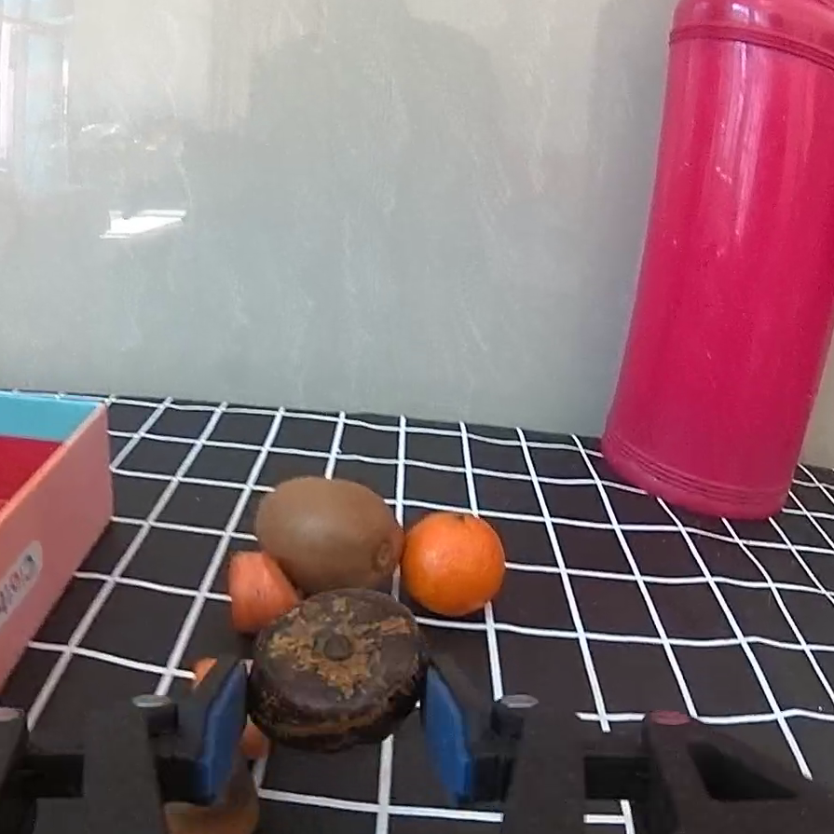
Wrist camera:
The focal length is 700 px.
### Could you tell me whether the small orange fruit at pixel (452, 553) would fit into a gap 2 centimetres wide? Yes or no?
No

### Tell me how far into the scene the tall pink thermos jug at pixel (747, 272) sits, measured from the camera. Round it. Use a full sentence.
In this image, the depth of the tall pink thermos jug at pixel (747, 272) is roughly 32 centimetres.

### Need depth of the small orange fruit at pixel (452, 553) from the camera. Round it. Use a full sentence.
The z-distance from the camera to the small orange fruit at pixel (452, 553) is 26 centimetres.

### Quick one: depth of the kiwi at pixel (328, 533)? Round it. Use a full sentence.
The range from the camera to the kiwi at pixel (328, 533) is 26 centimetres.

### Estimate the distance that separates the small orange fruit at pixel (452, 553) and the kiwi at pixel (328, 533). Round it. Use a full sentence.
The segment joining the small orange fruit at pixel (452, 553) and the kiwi at pixel (328, 533) has a length of 5 centimetres.

